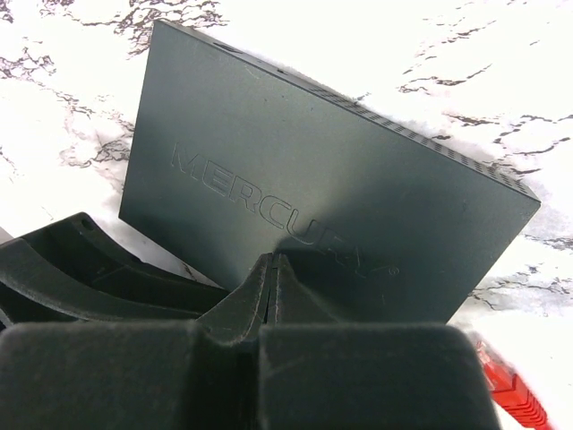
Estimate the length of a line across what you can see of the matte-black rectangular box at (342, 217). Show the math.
Real size ≈ 15.5 cm
Opposite edges: (136, 126), (479, 279)
Size in pixels = √((479 - 136)² + (279 - 126)²) = 376 px
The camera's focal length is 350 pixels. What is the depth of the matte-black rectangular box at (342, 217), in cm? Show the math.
Depth = focal length × real size / size in pixels = 350 × 15.5 / 376 = 14.4 cm
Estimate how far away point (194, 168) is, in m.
0.16
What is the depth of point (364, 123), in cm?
12.0
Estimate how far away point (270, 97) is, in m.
0.13
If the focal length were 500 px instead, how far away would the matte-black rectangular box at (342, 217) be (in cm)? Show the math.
Depth = focal length × real size / size in pixels = 500 × 15.5 / 376 = 20.6 cm
